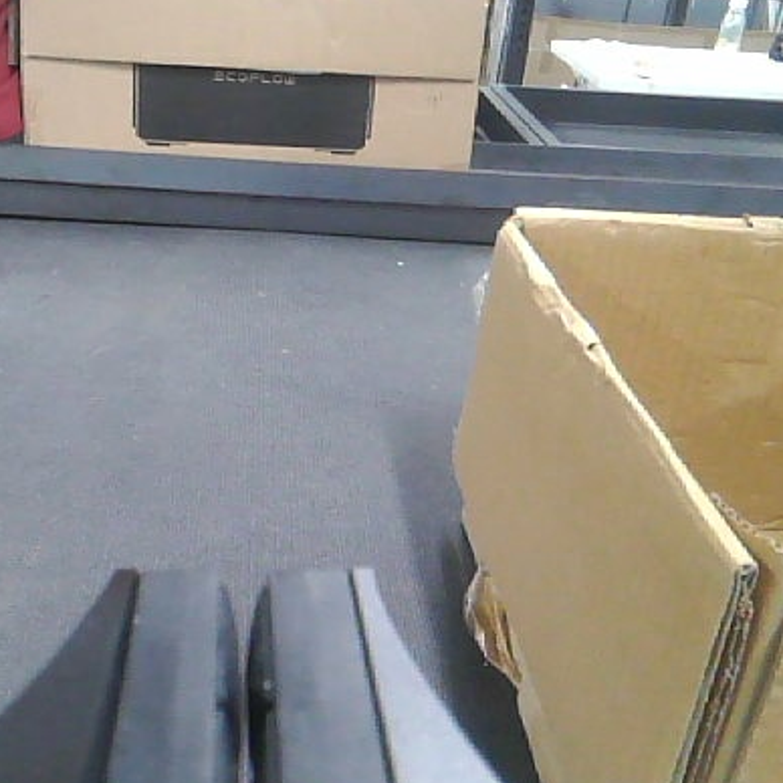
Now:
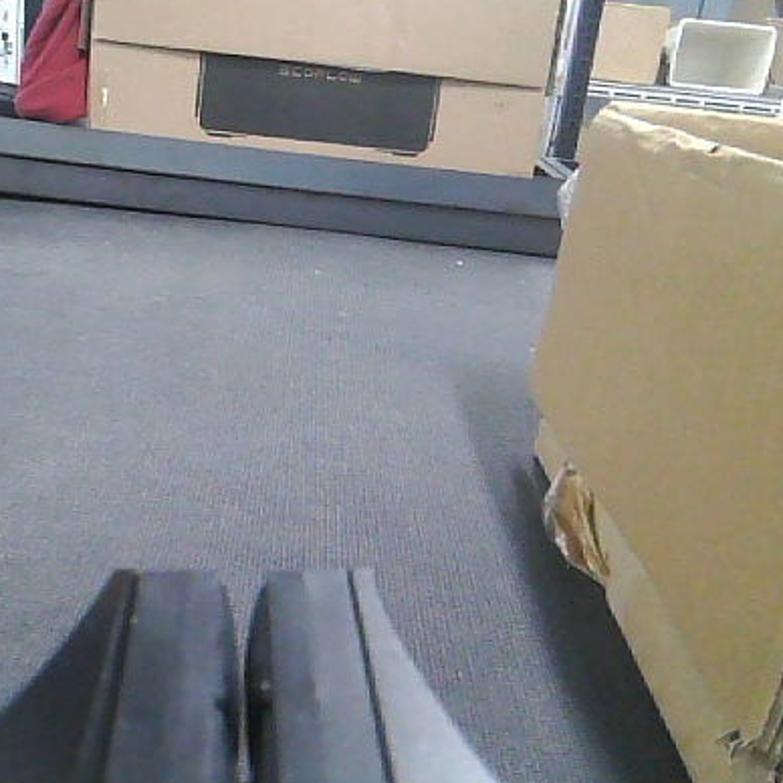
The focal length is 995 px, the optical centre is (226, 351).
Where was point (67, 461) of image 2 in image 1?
[25, 584]
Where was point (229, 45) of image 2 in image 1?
[161, 55]
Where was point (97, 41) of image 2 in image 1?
[28, 57]
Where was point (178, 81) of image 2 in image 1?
[113, 93]
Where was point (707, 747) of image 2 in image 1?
out of view
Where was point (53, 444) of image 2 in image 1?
[11, 563]
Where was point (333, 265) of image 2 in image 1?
[277, 282]
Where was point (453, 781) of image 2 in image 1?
on the gripper
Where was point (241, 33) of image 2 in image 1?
[172, 42]
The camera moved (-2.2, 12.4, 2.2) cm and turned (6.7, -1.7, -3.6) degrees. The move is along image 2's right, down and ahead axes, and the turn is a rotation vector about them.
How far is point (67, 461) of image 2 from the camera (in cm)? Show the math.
Match in image 1: (25, 584)
Lens distortion: small
Without the rotation = (25, 584) rotated by (-6.7, 1.7, 3.6) degrees = (31, 696)
Shift in y = 696 - 461 = 235 px
Pixels from centre = 696 - 351 = 345 px
Depth = (focal length * move down - pixels from centre * move ahead) / shift = (995 * 12.4 - 345 * 2.2) / 235 = (12338 - 759) / 235 = 11579 / 235 = 49.3 cm
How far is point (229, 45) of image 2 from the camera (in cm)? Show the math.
Match in image 1: (161, 55)
Lens distortion: small
Without the rotation = (161, 55) rotated by (-6.7, 1.7, 3.6) degrees = (207, 176)
Shift in y = 176 - 45 = 131 px
Pixels from centre = 176 - 351 = -175 px
Depth = (focal length * move down - pixels from centre * move ahead) / shift = (995 * 12.4 - (-175) * 2.2) / 131 = (12338 - (-385)) / 131 = 12723 / 131 = 97.1 cm
